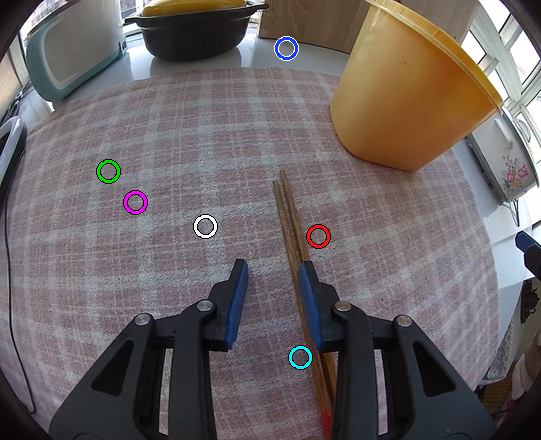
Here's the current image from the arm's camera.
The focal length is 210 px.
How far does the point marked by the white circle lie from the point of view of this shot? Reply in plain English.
The distance between the camera and the point marked by the white circle comes out to 5.1 inches.
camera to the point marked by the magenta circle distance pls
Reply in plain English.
The distance between the camera and the point marked by the magenta circle comes out to 4.9 inches.
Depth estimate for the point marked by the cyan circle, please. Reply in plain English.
The depth of the point marked by the cyan circle is 4.3 inches.
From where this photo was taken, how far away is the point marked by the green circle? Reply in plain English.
The z-distance from the camera to the point marked by the green circle is 5.1 inches.
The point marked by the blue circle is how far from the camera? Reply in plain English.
In camera coordinates, the point marked by the blue circle has a depth of 10.4 inches.
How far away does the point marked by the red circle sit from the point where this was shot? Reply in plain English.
Relative to the camera, the point marked by the red circle sits at a depth of 5.7 inches.
